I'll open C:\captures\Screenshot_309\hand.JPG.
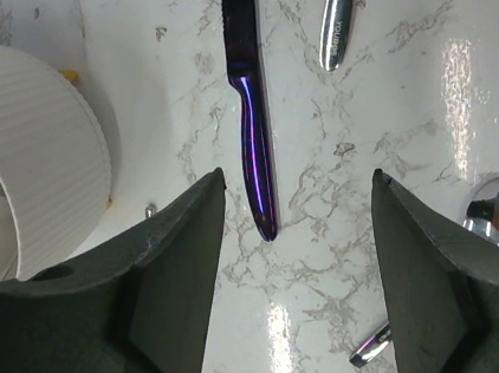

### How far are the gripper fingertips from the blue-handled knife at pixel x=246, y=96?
12.7cm

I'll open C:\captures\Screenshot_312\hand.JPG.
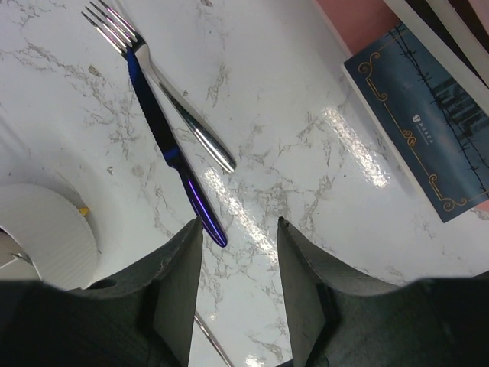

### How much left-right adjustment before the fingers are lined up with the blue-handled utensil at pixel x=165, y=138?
Left by 7.4cm

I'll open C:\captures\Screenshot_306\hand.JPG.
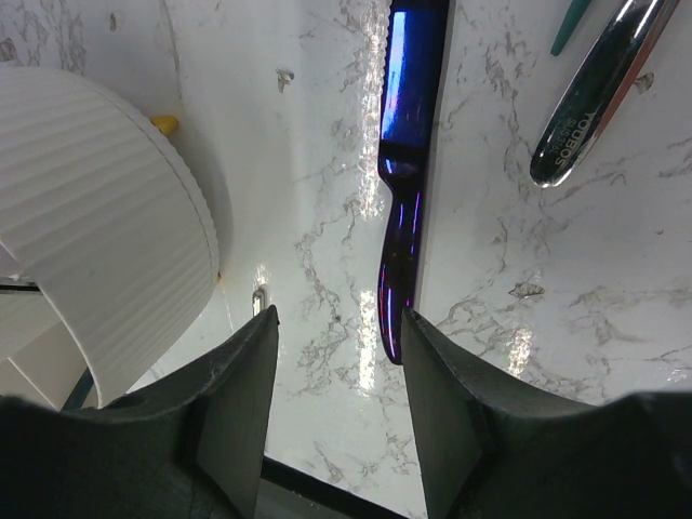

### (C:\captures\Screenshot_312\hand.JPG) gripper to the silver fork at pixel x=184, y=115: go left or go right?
Left

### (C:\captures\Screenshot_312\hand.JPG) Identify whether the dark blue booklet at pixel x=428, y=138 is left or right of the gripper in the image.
Right

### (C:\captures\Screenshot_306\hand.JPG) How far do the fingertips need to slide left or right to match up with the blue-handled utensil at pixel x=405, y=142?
Right by 2.5cm

